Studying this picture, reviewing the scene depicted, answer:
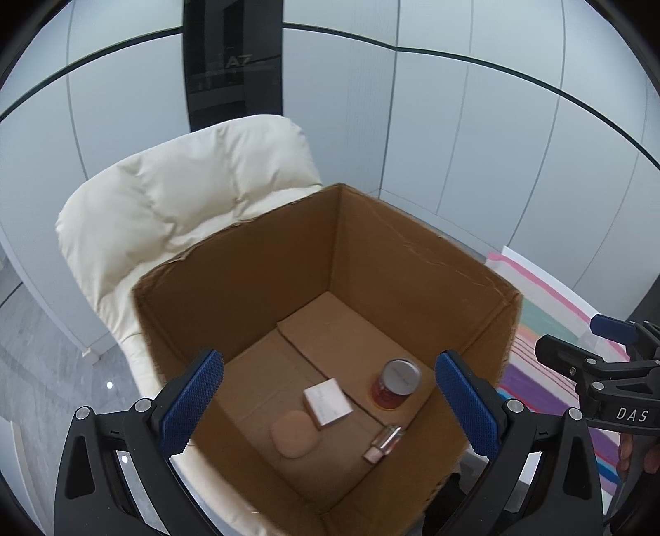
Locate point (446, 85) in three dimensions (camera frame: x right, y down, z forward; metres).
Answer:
(0.599, -0.978, 0.897)

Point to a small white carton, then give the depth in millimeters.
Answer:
[328, 402], 282 millimeters

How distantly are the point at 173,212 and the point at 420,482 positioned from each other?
1.553ft

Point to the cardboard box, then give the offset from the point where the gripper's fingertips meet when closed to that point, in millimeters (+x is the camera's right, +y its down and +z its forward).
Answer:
(413, 264), offset (110, -53, 186)

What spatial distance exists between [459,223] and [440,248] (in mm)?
1231

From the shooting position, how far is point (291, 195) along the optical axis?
483 mm

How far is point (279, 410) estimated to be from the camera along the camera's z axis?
31.7 cm

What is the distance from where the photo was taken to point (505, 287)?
22.8 centimetres

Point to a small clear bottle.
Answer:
(384,443)

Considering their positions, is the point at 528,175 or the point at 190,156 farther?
the point at 528,175

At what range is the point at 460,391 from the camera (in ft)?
0.259

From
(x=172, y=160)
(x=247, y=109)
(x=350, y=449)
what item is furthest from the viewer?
(x=247, y=109)

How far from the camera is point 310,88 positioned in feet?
2.710

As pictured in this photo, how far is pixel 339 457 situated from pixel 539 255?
135.1cm

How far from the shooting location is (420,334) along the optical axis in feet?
1.192

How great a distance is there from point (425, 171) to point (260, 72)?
3.371 ft

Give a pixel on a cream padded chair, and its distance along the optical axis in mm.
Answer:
(177, 198), 357 mm

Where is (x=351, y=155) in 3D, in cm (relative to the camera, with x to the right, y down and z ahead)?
(12.4, -65.9, 124.0)

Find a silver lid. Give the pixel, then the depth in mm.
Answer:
(395,384), 296 mm

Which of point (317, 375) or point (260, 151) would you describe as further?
point (260, 151)

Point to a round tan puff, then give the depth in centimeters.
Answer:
[294,435], 28.2 centimeters

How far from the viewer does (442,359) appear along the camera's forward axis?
3.82 inches

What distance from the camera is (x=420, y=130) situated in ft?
3.821
